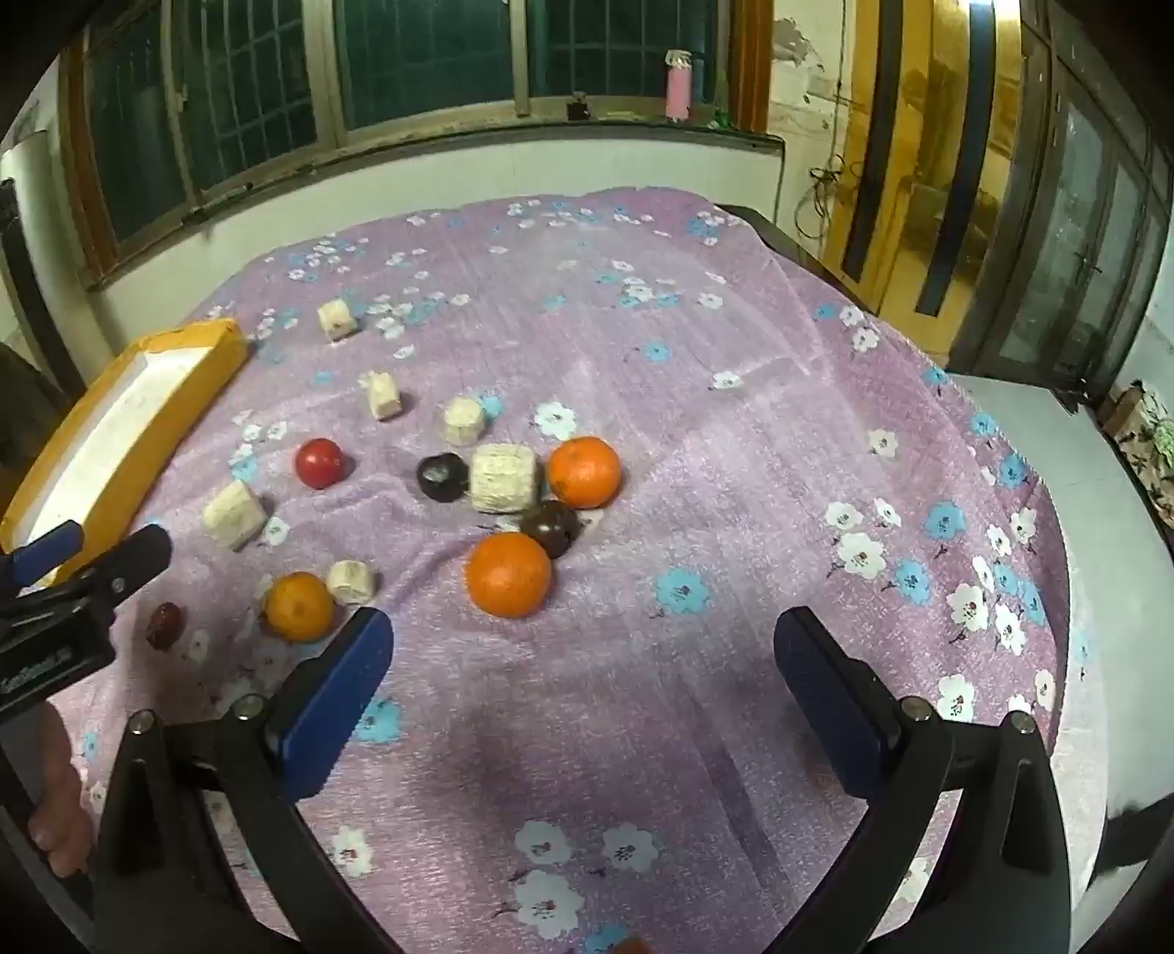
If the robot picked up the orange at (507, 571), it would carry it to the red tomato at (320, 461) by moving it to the left in the frame.
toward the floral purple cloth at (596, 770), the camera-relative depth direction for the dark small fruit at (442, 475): closer
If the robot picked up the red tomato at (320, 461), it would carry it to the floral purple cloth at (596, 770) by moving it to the right in the frame.
